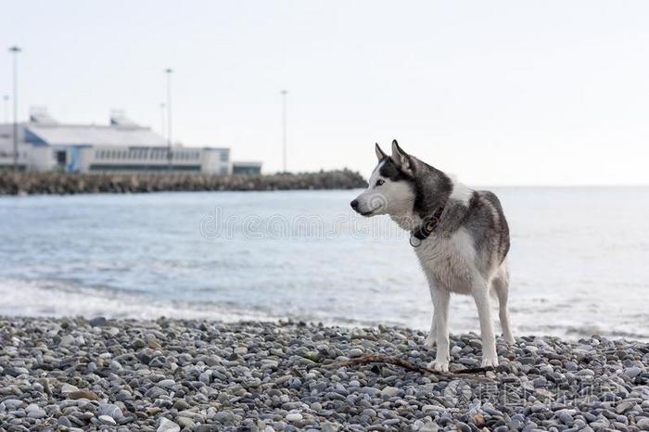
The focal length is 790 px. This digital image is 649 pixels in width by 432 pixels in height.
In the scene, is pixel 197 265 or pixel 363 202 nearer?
pixel 363 202

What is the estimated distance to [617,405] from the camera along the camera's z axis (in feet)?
16.1

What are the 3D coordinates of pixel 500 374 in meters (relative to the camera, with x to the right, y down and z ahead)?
(1.24, 1.13, 5.60)

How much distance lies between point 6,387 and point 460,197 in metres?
3.55

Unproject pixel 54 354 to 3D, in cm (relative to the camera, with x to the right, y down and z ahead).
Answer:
(-234, 120, 687)

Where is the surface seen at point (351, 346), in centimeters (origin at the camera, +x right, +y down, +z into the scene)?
(23, 110, 670)

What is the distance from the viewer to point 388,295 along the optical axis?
13289 millimetres

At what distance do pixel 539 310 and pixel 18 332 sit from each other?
7022 mm

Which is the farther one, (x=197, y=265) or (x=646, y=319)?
(x=197, y=265)

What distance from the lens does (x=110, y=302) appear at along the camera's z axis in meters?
12.7

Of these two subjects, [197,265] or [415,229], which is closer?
[415,229]

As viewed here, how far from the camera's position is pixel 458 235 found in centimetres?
569

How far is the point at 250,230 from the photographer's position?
3069 cm

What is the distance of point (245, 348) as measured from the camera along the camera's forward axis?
22.1ft

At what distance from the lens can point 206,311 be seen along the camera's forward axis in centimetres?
1188

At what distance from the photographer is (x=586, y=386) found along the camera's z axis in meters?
5.40

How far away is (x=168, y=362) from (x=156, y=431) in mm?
1628

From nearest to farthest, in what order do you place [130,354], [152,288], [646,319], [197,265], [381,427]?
1. [381,427]
2. [130,354]
3. [646,319]
4. [152,288]
5. [197,265]

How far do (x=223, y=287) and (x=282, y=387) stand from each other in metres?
9.24

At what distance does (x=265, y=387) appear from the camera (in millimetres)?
5504

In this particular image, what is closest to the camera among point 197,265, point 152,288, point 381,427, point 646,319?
point 381,427

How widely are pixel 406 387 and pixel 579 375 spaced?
1.25m

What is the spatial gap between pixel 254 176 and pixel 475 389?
7353cm
